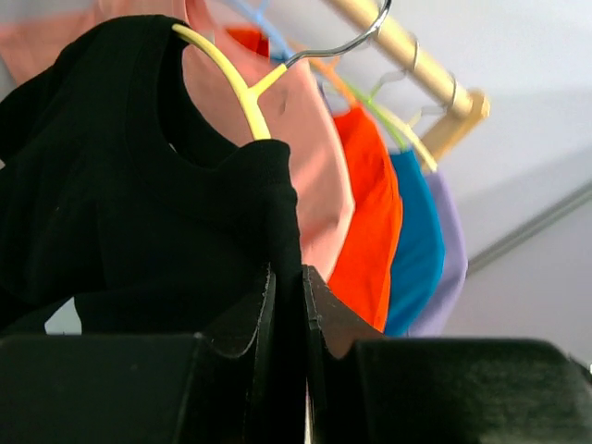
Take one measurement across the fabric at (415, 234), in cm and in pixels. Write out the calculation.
True size ≈ 19.1 cm
Opposite edges: (413, 320), (418, 163)
Size in pixels = √((418 − 413)² + (320 − 163)²) = 157 px
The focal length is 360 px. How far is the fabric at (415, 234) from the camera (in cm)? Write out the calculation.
Distance from the camera = focal length × true size / size in pixels = 360 × 19.1 / 157 = 43.8 cm
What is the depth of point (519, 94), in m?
0.67
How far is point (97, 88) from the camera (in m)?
0.22
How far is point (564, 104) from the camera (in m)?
0.70
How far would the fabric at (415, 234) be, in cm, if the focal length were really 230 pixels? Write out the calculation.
Distance from the camera = focal length × true size / size in pixels = 230 × 19.1 / 157 = 28.0 cm
